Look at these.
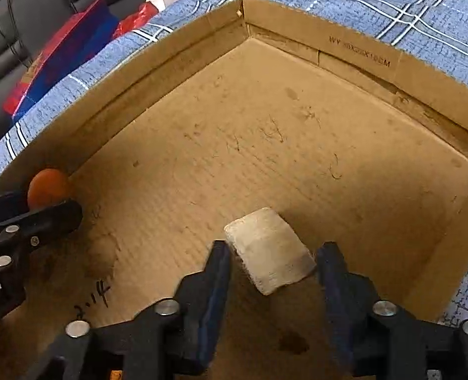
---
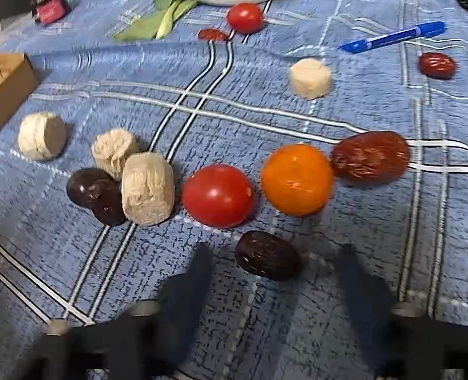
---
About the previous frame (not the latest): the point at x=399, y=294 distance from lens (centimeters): 11.3
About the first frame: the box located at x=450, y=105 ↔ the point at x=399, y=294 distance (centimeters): 9.8
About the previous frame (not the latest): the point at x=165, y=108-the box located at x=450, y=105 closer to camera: box located at x=450, y=105
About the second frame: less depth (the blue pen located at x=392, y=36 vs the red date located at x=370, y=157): red date
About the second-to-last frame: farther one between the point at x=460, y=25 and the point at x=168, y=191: point at x=460, y=25
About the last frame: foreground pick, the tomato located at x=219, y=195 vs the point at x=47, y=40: tomato located at x=219, y=195
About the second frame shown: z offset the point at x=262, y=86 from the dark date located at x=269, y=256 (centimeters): 8.0
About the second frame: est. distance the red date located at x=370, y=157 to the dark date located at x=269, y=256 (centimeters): 6.3
